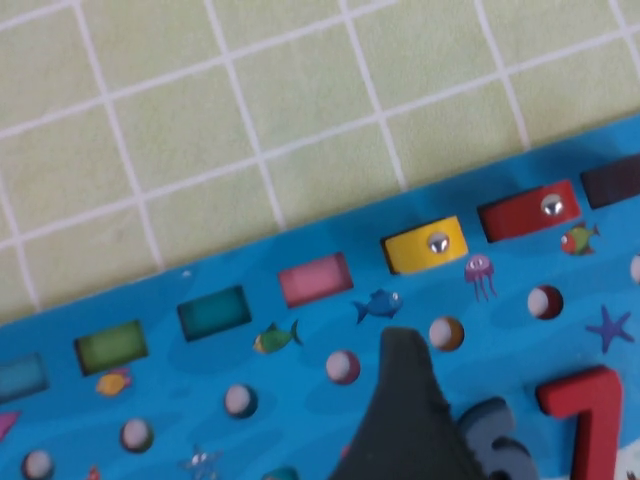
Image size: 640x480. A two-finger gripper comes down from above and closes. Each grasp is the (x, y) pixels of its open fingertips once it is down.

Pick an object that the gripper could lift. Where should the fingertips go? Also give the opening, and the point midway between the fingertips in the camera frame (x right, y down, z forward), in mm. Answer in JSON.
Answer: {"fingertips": [[510, 165], [531, 272]], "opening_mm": 37, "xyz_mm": [68, -9, 210]}

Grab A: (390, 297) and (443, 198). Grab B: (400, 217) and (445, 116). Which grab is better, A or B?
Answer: A

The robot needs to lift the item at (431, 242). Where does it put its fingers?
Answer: [[403, 205], [438, 301]]

